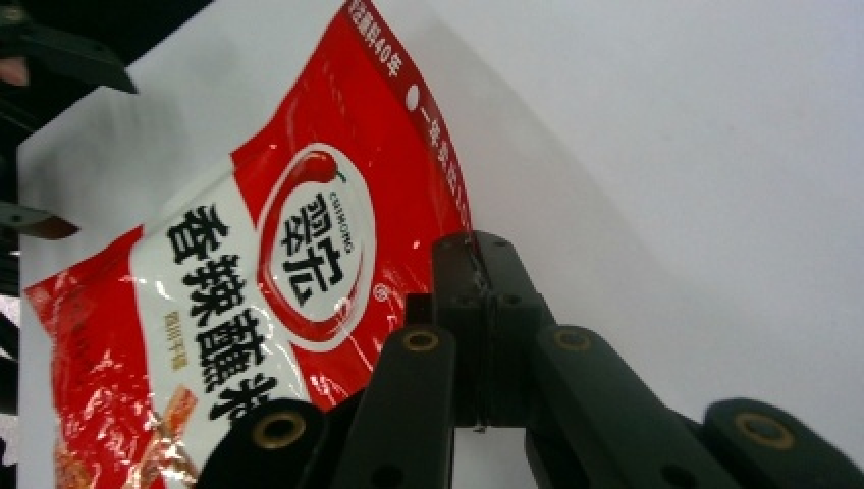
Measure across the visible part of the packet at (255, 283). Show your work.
Real size: about 19.7 cm
Edges: (58, 461), (441, 117)
Size in the image = sqrt((441 - 58)^2 + (461 - 117)^2) = 515 px
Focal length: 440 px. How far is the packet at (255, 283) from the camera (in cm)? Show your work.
Distance from the camera = focal length * real size / size in the image = 440 * 19.7 / 515 = 16.8 cm
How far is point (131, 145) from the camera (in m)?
0.251
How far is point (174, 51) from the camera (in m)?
0.267
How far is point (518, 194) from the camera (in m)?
0.155
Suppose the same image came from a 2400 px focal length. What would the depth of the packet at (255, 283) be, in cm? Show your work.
Distance from the camera = focal length * real size / size in the image = 2400 * 19.7 / 515 = 91.8 cm
